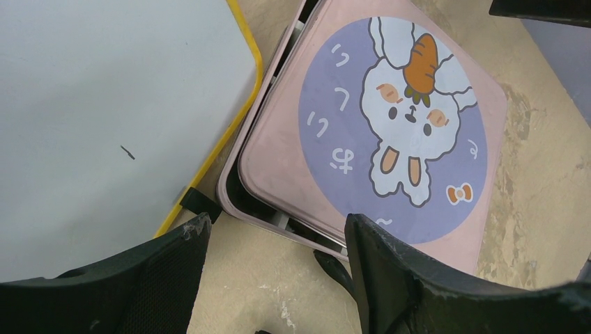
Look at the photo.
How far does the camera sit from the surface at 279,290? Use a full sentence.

Along the camera's viewing axis, the surface at 279,290 is 229 mm out.

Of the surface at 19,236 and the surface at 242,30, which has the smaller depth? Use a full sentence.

Checking the surface at 19,236 against the surface at 242,30, the one with less depth is the surface at 19,236.

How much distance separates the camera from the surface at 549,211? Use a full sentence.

The camera is separated from the surface at 549,211 by 344 mm.

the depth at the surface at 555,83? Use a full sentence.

Judging by eye, the surface at 555,83 is 377 mm from the camera.

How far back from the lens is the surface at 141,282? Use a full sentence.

Along the camera's viewing axis, the surface at 141,282 is 82 mm out.

